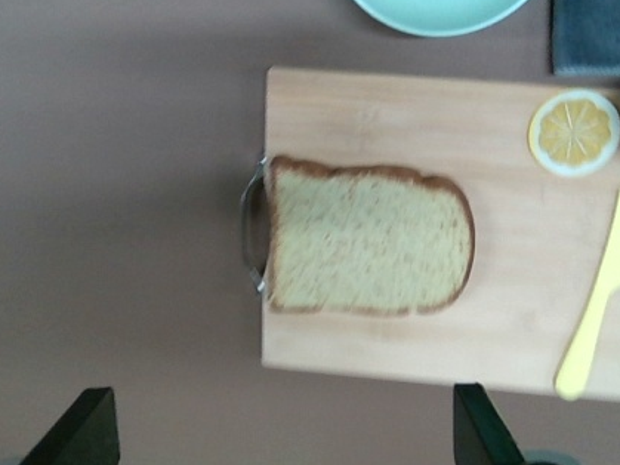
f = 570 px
check: width of the lemon slice at (x=576, y=129) < 0.9 inches? Answer yes or no.

no

check: width of the tan bread slice at (x=375, y=240) < 8 inches? Answer yes or no.

yes

